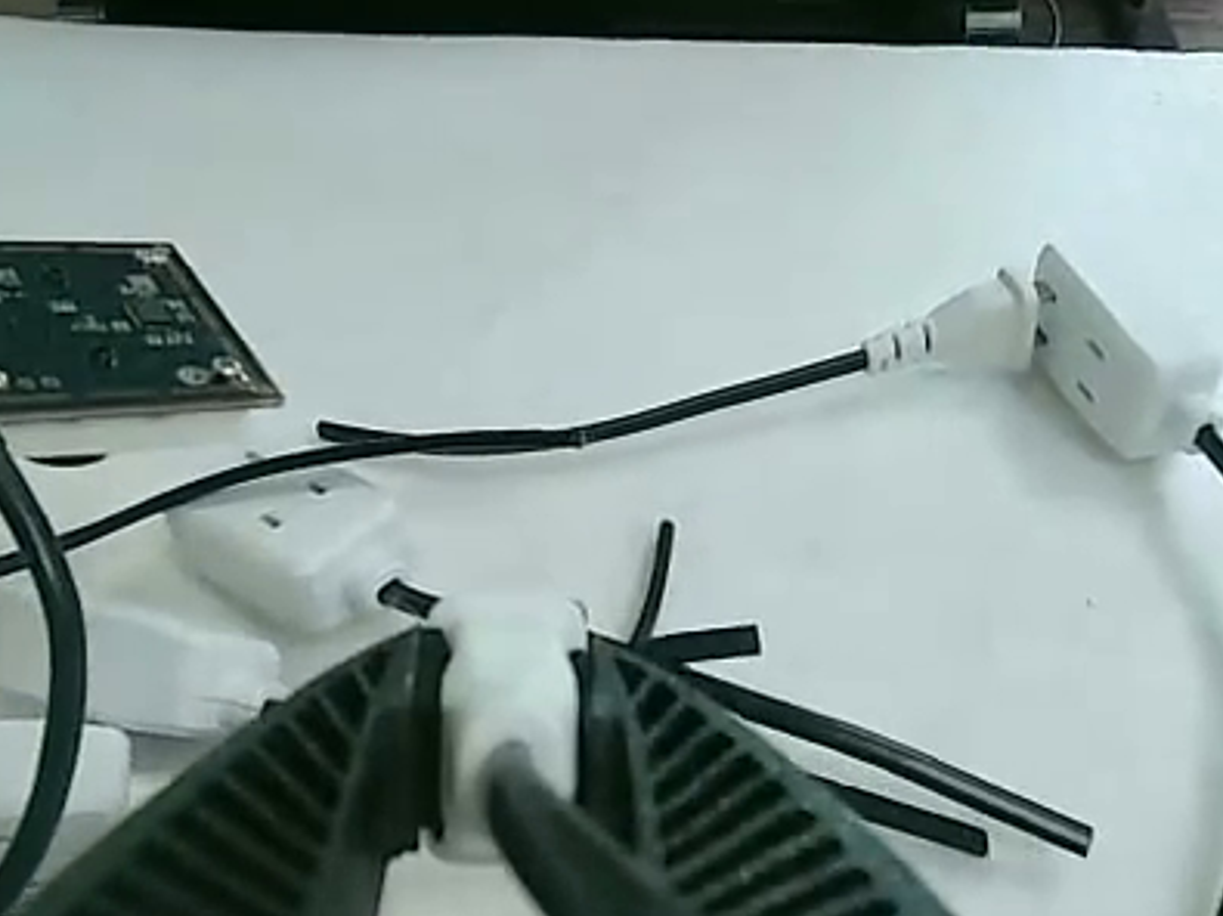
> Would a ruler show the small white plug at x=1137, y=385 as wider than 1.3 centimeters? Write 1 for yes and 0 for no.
1
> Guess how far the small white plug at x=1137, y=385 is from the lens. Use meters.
~0.295 meters
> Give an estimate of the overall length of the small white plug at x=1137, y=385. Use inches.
~2.0 inches
